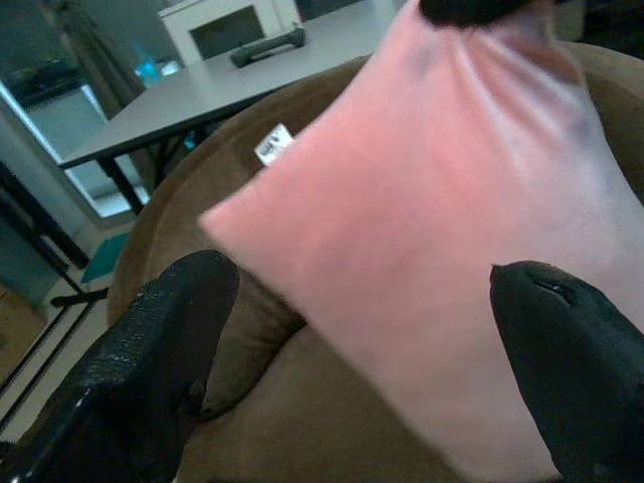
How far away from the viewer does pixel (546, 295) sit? 79mm
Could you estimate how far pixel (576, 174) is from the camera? 229mm
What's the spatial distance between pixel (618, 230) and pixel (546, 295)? 206mm
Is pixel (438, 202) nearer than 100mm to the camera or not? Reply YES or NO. NO
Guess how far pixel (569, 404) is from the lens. 72mm
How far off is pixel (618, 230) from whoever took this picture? 239mm
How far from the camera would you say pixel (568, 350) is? 72mm
